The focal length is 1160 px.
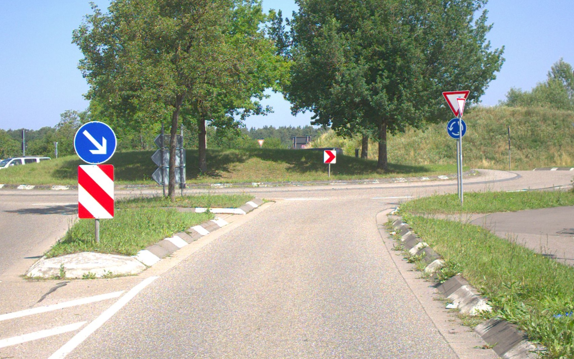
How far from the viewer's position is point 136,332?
32.2 feet

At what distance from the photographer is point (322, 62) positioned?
4756cm

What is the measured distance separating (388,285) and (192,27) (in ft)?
59.6

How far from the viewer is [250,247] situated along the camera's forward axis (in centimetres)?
1872

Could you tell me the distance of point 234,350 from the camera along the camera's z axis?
354 inches

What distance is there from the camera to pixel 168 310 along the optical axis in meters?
11.2

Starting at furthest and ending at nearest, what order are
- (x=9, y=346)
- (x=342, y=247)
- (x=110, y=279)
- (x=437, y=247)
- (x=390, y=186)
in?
(x=390, y=186) → (x=342, y=247) → (x=437, y=247) → (x=110, y=279) → (x=9, y=346)

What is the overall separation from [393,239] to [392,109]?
85.2 feet

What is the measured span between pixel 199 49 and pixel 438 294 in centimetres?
1831

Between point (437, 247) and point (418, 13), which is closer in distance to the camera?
point (437, 247)

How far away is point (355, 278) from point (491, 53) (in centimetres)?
3385

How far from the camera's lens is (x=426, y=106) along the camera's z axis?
4772 cm

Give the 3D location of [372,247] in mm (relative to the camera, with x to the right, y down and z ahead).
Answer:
(1404, 1113, 18937)

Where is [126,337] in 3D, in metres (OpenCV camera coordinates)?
(-1.33, 1.30, 9.63)

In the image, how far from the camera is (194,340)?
31.0 ft

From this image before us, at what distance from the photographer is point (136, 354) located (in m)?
8.81

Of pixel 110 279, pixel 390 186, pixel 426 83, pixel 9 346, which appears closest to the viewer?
pixel 9 346

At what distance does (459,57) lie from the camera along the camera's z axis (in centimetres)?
4614

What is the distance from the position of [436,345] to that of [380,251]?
8.88 meters

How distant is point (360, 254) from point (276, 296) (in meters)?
5.55

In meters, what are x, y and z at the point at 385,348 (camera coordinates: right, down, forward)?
(0.77, 1.32, 9.12)

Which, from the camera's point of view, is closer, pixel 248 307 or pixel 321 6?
pixel 248 307

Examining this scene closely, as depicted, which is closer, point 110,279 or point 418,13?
point 110,279
